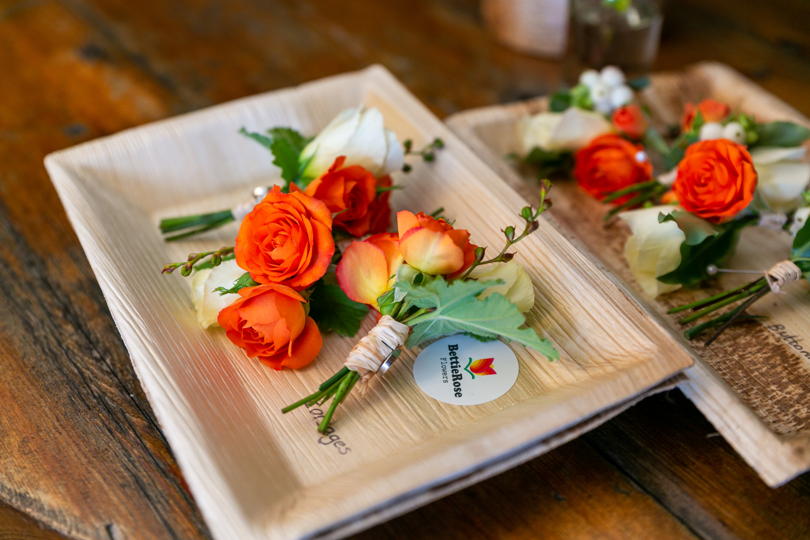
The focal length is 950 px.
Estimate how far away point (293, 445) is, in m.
0.340
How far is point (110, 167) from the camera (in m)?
0.453
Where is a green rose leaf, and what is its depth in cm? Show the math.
Position in the image: (468, 315)
Endpoints: (408, 299), (559, 354)
Size in pixels = sqrt((559 - 408)^2 + (354 - 299)^2) = 161 px
Actual size: about 5.7 cm
Depth = focal length * actual size / size in pixels = 950 * 5.7 / 161 = 33.6 cm
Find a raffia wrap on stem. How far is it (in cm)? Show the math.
Position in the image: (376, 347)
Endpoints: (354, 371), (399, 322)
Size in pixels = sqrt((399 - 354)^2 + (371 - 322)^2) = 67 px
Actual size: about 2.4 cm
Depth = focal length * actual size / size in pixels = 950 * 2.4 / 67 = 34.0 cm
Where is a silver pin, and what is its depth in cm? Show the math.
Position in the image: (716, 270)
Endpoints: (706, 269), (764, 272)
Size in pixels = sqrt((764 - 706)^2 + (272 - 269)^2) = 58 px
Actual size: about 2.5 cm
Depth = focal length * actual size / size in pixels = 950 * 2.5 / 58 = 40.9 cm
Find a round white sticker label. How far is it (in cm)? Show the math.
Position in the image: (466, 370)
Endpoints: (413, 371), (518, 369)
Size in pixels = sqrt((518 - 413)^2 + (371 - 369)^2) = 105 px
Actual size: about 4.0 cm
Depth = focal length * actual size / size in pixels = 950 * 4.0 / 105 = 36.2 cm
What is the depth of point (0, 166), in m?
0.513
